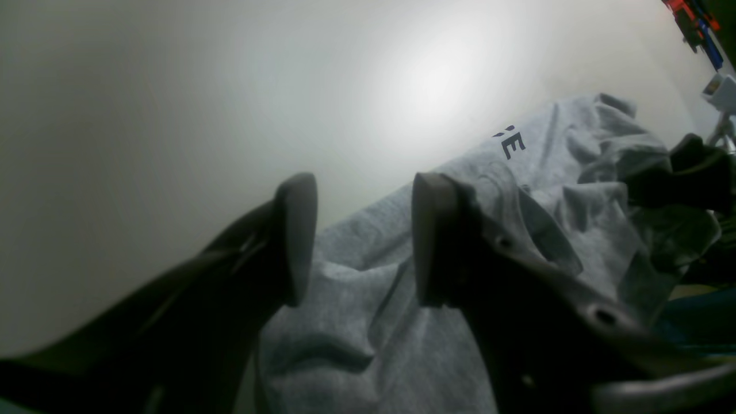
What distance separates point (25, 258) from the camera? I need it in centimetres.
~15.4 cm.
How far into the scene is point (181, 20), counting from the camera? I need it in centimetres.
~22.1 cm.
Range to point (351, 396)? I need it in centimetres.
~17.4 cm.
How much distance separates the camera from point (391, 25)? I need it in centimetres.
~29.3 cm.
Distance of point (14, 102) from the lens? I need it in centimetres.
~17.1 cm.
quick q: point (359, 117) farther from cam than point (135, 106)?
Yes.
